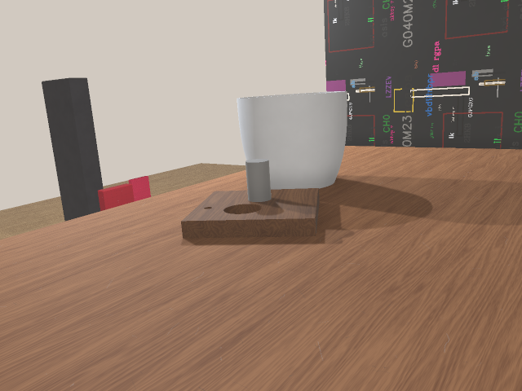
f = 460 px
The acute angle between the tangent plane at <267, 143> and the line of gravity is 7 deg.
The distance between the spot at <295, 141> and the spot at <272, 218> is 22.5 cm.
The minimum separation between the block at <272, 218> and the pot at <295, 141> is 6.6 cm.
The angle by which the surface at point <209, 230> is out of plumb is 0 deg.
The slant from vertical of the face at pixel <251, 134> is 4 deg.
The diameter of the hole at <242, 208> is 5.0 cm.
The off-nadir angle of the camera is 77 deg.
